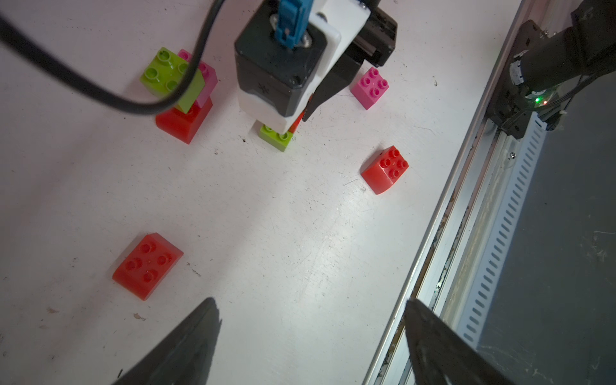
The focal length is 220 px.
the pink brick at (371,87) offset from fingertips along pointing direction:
21.8 centimetres.
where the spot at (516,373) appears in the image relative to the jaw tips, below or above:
Below.
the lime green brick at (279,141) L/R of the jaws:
Left.
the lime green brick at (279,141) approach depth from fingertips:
15.9 centimetres.
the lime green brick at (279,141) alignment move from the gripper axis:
3.0 centimetres to the left, 2.9 centimetres up.
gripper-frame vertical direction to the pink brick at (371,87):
Up.
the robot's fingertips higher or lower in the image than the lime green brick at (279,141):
Lower.
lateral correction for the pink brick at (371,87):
7.5 centimetres to the right.
